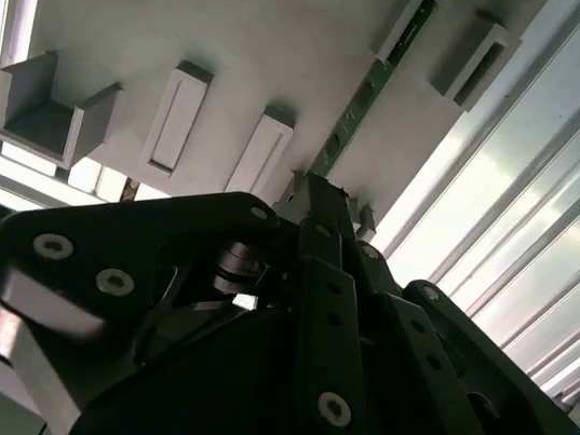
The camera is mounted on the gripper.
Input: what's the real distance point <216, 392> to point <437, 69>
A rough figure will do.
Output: about 19 centimetres
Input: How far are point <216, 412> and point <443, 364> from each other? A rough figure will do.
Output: about 5 centimetres
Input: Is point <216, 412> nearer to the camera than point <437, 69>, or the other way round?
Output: point <216, 412>
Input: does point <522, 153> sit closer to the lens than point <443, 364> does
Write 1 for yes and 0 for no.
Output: 0
